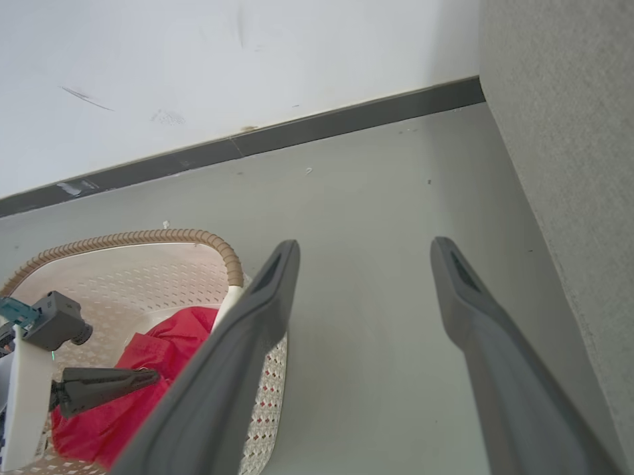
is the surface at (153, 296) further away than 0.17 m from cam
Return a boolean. True
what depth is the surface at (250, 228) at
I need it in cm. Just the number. 48.2
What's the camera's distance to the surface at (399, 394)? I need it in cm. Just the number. 31.7
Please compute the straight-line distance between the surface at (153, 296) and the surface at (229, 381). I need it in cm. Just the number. 39.3
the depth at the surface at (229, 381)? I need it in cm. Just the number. 6.7
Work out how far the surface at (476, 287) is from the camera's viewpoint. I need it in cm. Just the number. 8.4
